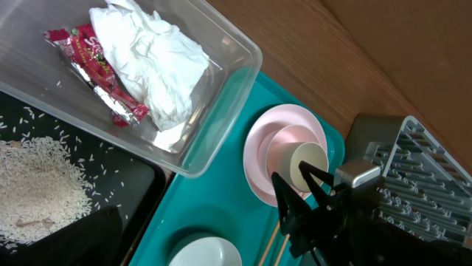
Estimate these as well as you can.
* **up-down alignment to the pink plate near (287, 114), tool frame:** Down by 8.9 centimetres.
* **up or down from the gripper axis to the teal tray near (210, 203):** Down.
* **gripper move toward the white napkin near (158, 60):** Left by 10.5 centimetres, up by 2.0 centimetres, forward by 25.9 centimetres.
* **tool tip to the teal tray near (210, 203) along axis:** 23.4 centimetres.
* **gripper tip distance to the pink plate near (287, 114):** 35.9 centimetres.
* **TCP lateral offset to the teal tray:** Left by 4.4 centimetres.
